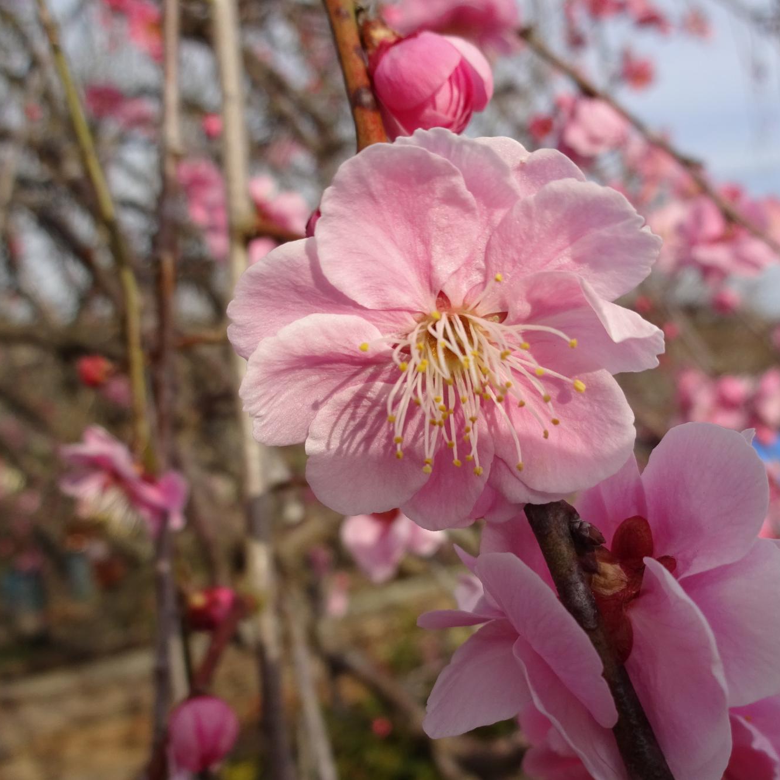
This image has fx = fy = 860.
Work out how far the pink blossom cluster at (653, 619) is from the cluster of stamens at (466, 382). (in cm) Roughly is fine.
2 centimetres.

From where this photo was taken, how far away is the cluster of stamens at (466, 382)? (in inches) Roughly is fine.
3 inches.

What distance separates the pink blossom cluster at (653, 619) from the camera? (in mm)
57 millimetres.

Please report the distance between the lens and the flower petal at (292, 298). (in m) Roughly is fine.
0.06 metres.

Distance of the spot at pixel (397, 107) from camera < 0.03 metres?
No.

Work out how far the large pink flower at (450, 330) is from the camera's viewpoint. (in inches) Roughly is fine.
3 inches.

